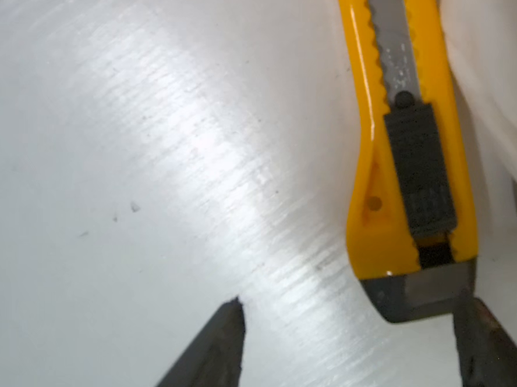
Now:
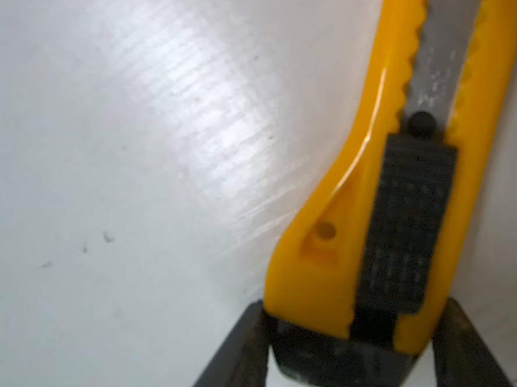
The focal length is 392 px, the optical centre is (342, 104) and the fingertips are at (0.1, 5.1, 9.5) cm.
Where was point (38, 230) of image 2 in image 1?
[79, 205]
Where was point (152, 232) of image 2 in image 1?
[170, 200]
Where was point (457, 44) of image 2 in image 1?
[402, 39]
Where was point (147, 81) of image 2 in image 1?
[167, 82]
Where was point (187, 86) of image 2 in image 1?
[197, 85]
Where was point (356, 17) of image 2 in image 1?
[317, 30]
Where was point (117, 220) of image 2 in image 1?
[142, 193]
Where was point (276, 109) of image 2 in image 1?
[262, 99]
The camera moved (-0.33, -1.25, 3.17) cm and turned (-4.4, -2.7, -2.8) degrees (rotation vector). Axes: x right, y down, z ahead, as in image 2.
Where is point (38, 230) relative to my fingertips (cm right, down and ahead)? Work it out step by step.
Match in image 1: (79, 205)
Lens distortion: small
Without the rotation = (79, 205) rotated by (4.4, 2.7, 2.8) degrees = (105, 159)
Disparity in y = 159 - 230 = -71 px
Pixels from centre = 159 - 104 = 55 px
Depth = (focal length · move down - pixels from centre · move ahead) / disparity = (392 · (-1.25) - 55 · 3.17) / (-71) = (-490 - 174.35) / (-71) = -664.35 / (-71) = 9.4 cm
Right of the camera ≈ -7.3 cm
Down from the camera ≈ 2.8 cm
Offset = (right, down, depth) - fingertips = (-7.3, 2.8, 9.4) - (0.1, 5.1, 9.5) = (-7.4, -2.3, -0.1) cm
If I closed now, would that point be between the fingertips? no
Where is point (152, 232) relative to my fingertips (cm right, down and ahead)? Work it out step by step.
Match in image 1: (170, 200)
Lens distortion: small
Without the rotation = (170, 200) rotated by (4.4, 2.7, 2.8) degrees = (190, 159)
Disparity in y = 159 - 232 = -73 px
Pixels from centre = 159 - 104 = 55 px
Depth = (focal length · move down - pixels from centre · move ahead) / disparity = (392 · (-1.25) - 55 · 3.17) / (-73) = (-490 - 174.35) / (-73) = -664.35 / (-73) = 9.1 cm
Right of the camera ≈ -4.4 cm
Down from the camera ≈ 2.8 cm
Offset = (right, down, depth) - fingertips = (-4.4, 2.8, 9.1) - (0.1, 5.1, 9.5) = (-4.5, -2.3, -0.4) cm
If I closed now, would that point be between the fingertips? no
